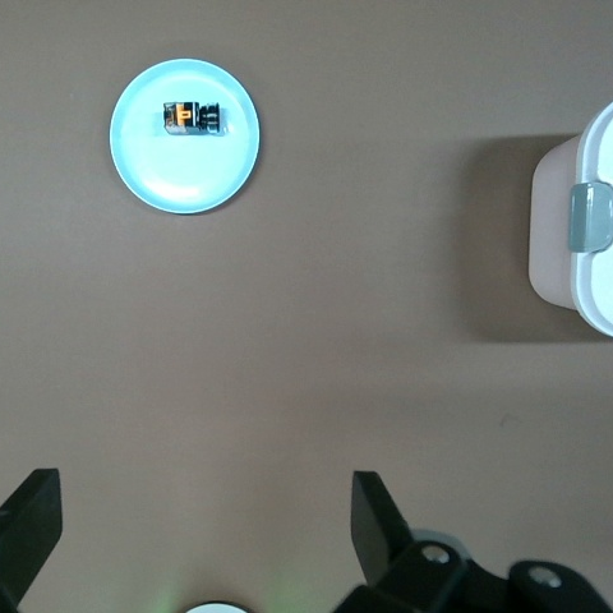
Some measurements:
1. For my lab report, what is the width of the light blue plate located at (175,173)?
approx. 18.3 centimeters
